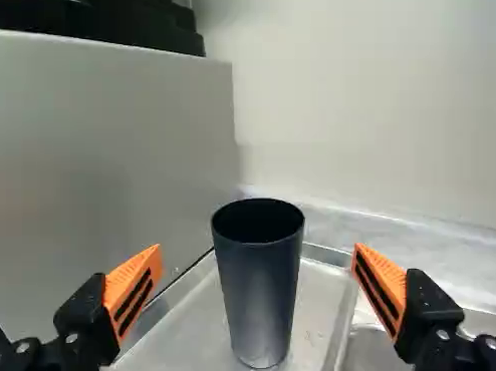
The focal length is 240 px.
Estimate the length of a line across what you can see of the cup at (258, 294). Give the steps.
Physical size ≈ 18.3 cm
Opposite edges: (258, 199), (258, 368)
Size in pixels = 368 - 199 = 169 px
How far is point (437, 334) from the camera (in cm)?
10.2
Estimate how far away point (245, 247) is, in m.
0.182
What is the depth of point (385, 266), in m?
0.142
